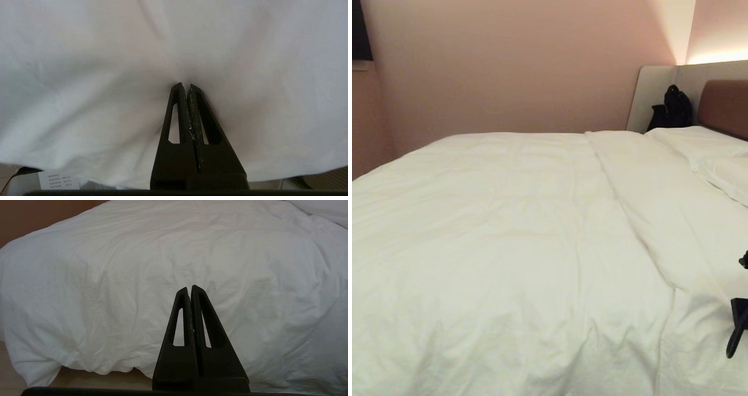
How far does the surface at <33, 174> lie from the point of view of this shot, in cm? A rough figure will do. Leave out the unit. Answer: 49
So how far away from us is the labelled box @ <58, 180> in this picture, in cm? A rough figure will do. Leave out the unit. Answer: 48
How far from the camera would you say the surface at <41, 185> is, in cm? A rough figure will do. Leave out the unit. Answer: 49
At what distance from the camera does the surface at <44, 180> appear, in cm? A rough figure will do. Leave out the unit. Answer: 49
